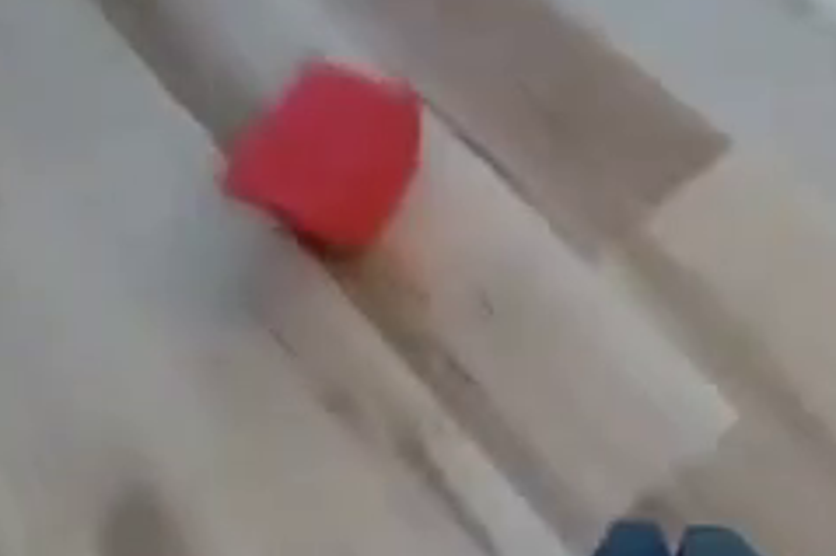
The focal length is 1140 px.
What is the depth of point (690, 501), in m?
0.221
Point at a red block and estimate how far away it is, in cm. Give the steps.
Position in the image: (320, 173)
Endpoints: (270, 112), (402, 190)
Size in the image = sqrt((402 - 270)**2 + (190 - 112)**2) = 153 px
Actual size ~ 3.4 cm
Depth = focal length * actual size / size in the image = 1140 * 3.4 / 153 = 25.3 cm
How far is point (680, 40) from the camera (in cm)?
27.4
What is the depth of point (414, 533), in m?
0.226
